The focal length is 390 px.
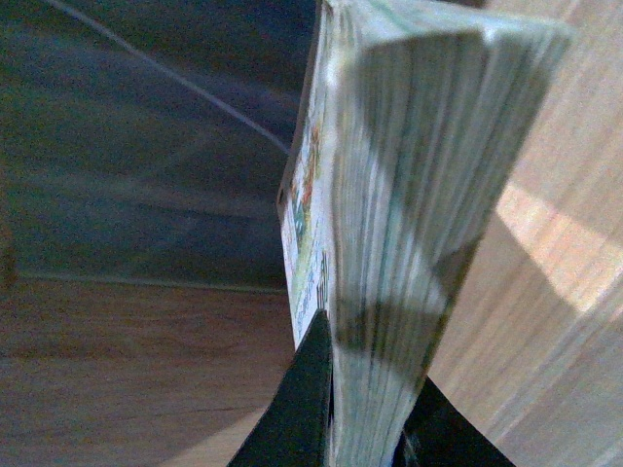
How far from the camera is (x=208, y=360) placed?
0.398m

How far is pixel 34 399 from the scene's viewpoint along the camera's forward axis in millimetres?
315

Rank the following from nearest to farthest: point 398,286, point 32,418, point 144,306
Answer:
point 398,286
point 32,418
point 144,306

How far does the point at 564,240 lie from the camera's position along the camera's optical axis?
176 mm

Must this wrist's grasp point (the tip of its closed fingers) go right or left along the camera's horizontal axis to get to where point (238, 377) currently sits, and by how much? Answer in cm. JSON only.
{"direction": "left", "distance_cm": 8.1}

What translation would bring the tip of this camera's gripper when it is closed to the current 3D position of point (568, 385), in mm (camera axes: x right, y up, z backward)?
(110, -46, -76)

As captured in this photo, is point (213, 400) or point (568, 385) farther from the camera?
point (213, 400)

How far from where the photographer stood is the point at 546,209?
0.186m

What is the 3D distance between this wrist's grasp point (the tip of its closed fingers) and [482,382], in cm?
15.1

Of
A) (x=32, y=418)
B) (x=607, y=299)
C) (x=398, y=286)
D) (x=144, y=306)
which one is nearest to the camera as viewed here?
(x=398, y=286)

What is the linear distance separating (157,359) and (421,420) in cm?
37.0

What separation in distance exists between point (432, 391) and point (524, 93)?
0.168 feet

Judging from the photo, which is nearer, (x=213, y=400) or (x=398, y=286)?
(x=398, y=286)

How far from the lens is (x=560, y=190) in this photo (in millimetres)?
181

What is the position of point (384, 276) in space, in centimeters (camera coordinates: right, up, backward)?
(1.2, -0.6, -6.2)

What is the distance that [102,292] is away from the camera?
43.3 centimetres

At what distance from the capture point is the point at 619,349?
0.520ft

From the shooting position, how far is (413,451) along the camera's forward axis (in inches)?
2.41

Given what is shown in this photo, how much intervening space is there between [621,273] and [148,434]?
1.116ft

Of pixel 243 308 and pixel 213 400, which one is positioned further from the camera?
pixel 243 308

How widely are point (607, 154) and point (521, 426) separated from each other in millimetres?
137

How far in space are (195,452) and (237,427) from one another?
41 millimetres

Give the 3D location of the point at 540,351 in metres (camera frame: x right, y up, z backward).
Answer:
(0.108, -0.054, -0.181)

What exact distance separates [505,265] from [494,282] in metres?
0.011

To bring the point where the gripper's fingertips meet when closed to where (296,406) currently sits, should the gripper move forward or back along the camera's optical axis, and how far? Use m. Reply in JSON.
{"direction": "back", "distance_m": 0.035}

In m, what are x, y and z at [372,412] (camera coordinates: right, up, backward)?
(0.011, -0.030, -0.067)

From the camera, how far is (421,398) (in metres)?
0.068
